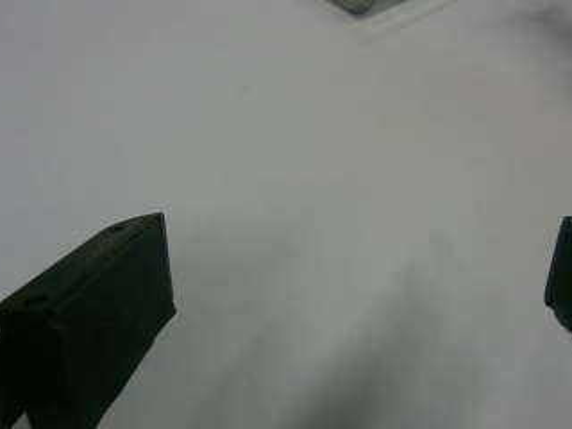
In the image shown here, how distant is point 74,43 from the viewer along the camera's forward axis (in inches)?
8.68

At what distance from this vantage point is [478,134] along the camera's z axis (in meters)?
0.222

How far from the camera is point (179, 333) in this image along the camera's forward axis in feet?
0.443

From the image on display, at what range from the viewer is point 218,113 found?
0.203m

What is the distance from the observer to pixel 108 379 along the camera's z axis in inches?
2.80

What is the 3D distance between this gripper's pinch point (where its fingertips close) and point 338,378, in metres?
0.053

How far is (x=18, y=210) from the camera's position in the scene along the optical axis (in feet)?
0.512

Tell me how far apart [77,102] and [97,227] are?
0.075 m

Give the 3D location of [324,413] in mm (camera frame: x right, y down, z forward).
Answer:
(13, 65, 125)

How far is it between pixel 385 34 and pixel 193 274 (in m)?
0.225

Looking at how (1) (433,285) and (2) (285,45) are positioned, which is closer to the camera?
(1) (433,285)

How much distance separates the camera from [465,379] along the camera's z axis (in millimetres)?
136

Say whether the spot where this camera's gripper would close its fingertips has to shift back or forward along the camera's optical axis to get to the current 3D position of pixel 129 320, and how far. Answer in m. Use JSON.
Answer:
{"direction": "back", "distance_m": 0.035}

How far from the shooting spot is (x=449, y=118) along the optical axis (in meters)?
0.227

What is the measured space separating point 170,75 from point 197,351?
149mm

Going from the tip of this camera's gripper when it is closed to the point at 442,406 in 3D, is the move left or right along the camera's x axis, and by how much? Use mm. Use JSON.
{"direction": "right", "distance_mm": 34}

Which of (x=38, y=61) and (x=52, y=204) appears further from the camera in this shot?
(x=38, y=61)

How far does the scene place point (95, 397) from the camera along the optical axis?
2.68 inches

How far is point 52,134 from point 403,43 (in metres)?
0.226

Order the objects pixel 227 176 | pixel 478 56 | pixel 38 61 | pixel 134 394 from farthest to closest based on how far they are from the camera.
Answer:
1. pixel 478 56
2. pixel 38 61
3. pixel 227 176
4. pixel 134 394

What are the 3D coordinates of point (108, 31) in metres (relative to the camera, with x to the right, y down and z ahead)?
(-0.101, -0.105, 0.231)

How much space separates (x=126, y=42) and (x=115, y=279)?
19.8cm

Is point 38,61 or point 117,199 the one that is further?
point 38,61

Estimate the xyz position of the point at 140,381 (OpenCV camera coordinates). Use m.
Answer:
(-0.045, 0.052, 0.125)

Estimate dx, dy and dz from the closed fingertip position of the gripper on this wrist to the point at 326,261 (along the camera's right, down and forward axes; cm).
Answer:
(-0.3, 1.2, 4.7)

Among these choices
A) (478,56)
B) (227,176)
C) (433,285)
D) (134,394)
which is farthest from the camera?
(478,56)

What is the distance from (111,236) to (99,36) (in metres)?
0.194
